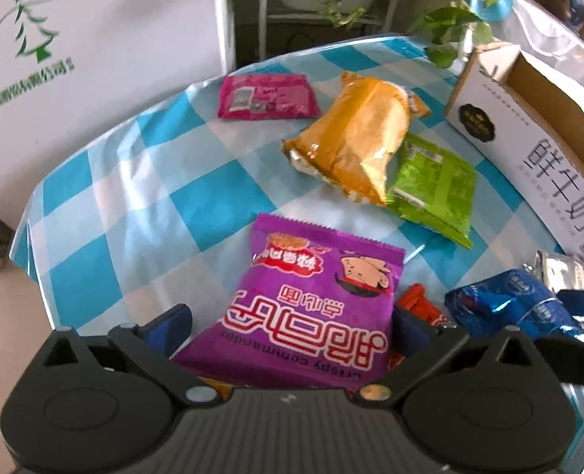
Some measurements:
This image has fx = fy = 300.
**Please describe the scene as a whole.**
Several small, colourful wrapped packs lie on a table covered with a blue-and-white checked cloth. A black gripper reaches in from the bottom of the view with its two jaws on either side of a purple pack. A white box stands at the upper right, near some green leaves.

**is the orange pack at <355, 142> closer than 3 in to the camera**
nope

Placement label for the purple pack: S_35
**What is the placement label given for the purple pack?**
The placement label given for the purple pack is S_35.

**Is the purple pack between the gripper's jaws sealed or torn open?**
It appears sealed.

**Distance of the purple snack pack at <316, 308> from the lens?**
4.8 in

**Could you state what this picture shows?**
The picture shows a black gripper positioned around a purple wrapped pack, with other colourful packs scattered on a checked tablecloth.

